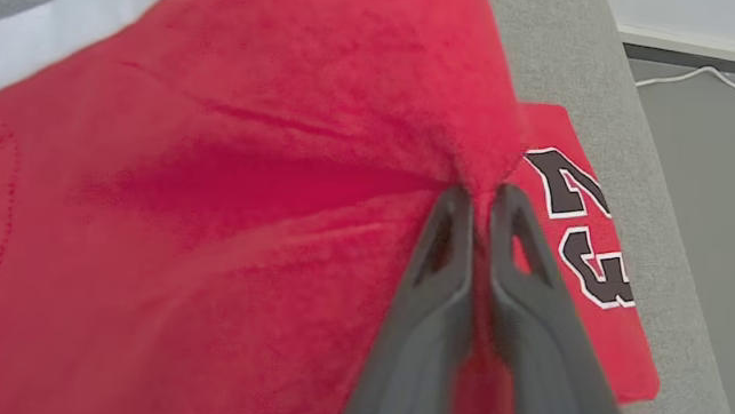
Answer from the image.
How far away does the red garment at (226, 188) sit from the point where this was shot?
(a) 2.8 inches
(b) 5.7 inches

b

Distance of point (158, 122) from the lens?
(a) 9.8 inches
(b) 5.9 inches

b

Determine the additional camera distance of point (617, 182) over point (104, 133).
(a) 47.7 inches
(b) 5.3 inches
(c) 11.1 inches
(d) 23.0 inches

b

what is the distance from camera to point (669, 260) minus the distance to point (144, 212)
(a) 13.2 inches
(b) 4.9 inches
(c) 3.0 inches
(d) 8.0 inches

b

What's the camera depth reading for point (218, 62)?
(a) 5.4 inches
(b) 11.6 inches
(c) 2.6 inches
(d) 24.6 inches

a

